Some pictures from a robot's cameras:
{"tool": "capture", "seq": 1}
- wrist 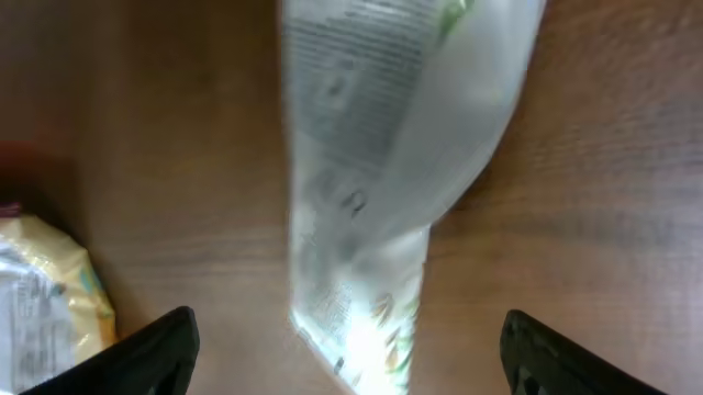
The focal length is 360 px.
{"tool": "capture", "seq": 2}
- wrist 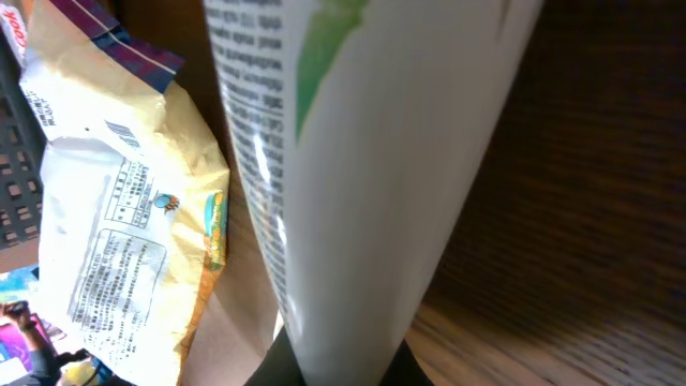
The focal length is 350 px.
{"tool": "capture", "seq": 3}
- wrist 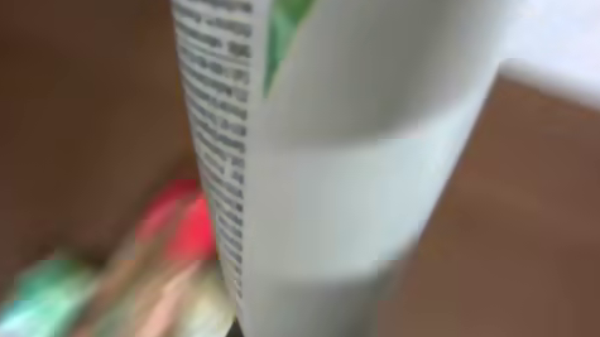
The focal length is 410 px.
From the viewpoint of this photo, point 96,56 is 16.8in away.
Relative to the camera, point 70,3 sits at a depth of 17.5in.
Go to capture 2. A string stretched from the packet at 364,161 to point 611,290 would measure 2.2in.
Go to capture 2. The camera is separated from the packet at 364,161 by 2.0in.
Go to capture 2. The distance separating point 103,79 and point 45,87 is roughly 1.3in.
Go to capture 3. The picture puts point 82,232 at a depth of 14.9in.
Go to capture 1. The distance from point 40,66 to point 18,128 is 3.0in.
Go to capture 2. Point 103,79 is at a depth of 5.3in.
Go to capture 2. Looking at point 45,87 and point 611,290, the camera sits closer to point 611,290.
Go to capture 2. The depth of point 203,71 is 5.9in.
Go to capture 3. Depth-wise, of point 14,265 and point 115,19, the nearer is point 14,265.
